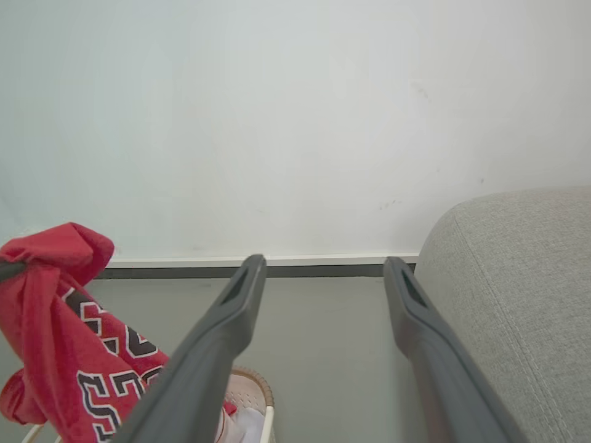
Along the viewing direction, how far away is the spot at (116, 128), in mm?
701 millimeters
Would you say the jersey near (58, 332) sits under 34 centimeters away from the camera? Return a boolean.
true
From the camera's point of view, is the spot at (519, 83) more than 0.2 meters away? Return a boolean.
true
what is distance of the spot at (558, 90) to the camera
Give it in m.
0.490 meters
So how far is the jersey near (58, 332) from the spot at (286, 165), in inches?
19.6 inches
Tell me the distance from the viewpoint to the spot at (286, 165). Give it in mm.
669 millimeters
